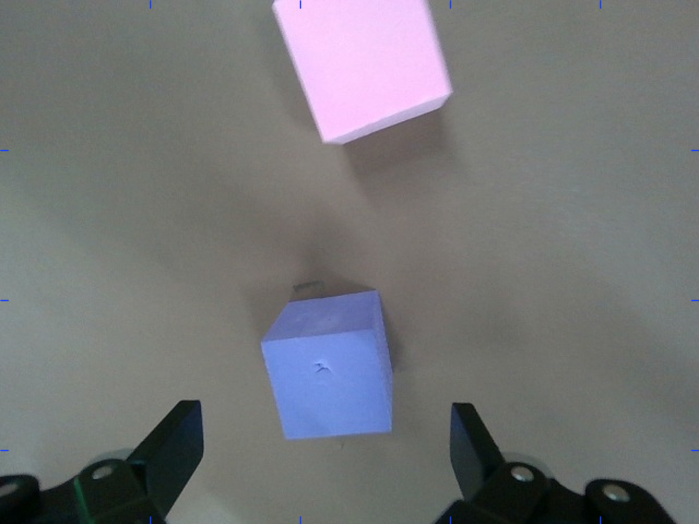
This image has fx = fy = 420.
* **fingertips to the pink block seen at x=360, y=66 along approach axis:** 27 mm.
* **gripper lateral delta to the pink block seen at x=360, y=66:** 14 mm to the right.
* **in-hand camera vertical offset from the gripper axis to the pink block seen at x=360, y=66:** 145 mm up.
